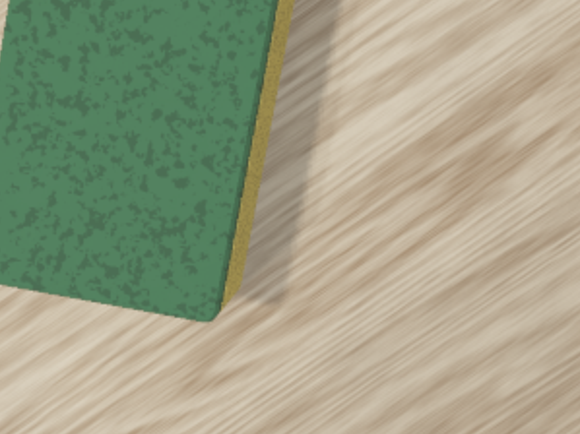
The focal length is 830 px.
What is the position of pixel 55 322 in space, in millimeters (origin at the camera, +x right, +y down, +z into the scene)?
(-70, 32, 267)

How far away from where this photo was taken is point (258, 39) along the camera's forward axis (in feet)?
0.69

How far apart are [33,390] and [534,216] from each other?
0.16 m

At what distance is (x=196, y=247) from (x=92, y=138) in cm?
3.8

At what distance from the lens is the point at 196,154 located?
0.22m

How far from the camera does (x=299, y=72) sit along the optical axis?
250 millimetres

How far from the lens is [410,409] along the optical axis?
0.26 meters

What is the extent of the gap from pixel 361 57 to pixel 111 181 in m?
0.08

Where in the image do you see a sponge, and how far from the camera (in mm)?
(130, 107), 217 mm

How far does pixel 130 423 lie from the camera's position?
0.881 ft

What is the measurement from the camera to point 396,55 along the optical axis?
0.809ft

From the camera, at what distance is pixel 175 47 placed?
214mm

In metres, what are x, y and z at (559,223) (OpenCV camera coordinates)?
(0.082, 0.002, 0.247)

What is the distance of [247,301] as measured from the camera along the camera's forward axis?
0.854 ft
